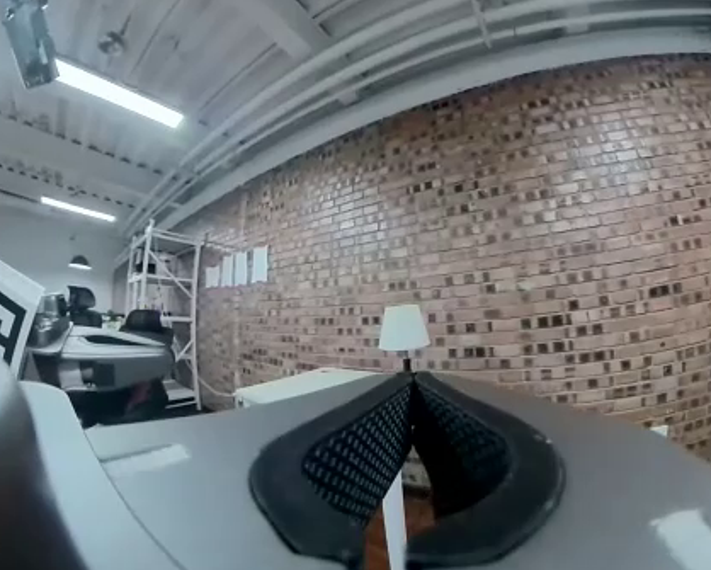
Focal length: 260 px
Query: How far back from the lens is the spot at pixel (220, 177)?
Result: about 2.870 m
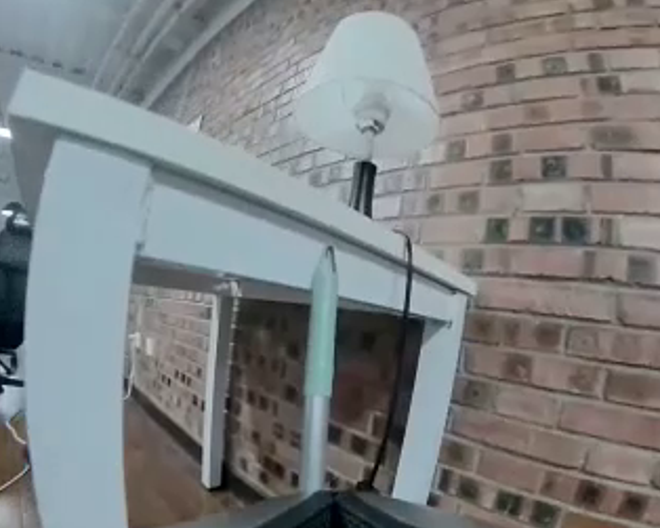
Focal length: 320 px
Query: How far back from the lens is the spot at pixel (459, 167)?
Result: about 0.633 m
